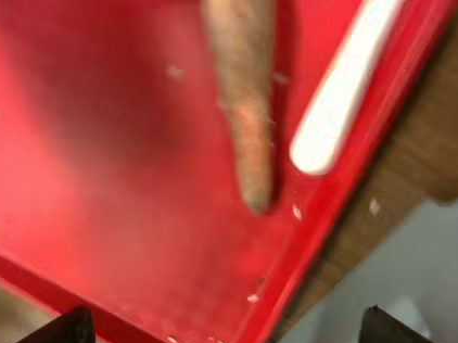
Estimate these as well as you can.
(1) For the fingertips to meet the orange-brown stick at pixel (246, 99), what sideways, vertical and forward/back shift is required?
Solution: right 1.0 cm, then up 4.1 cm, then forward 11.1 cm
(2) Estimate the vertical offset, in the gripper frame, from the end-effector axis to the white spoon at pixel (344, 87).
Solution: up 4.8 cm
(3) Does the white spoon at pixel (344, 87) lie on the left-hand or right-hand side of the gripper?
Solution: right
